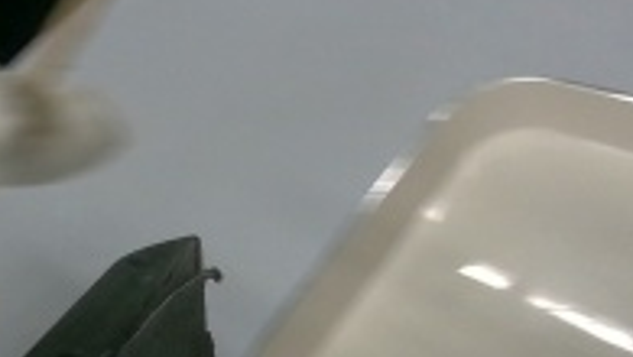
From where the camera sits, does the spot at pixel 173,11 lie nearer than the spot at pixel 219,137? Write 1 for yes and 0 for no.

0

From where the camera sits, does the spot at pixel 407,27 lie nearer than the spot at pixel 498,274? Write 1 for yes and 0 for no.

0

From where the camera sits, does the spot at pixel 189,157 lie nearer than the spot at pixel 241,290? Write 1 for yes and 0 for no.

0

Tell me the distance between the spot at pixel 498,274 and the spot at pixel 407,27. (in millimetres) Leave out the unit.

140

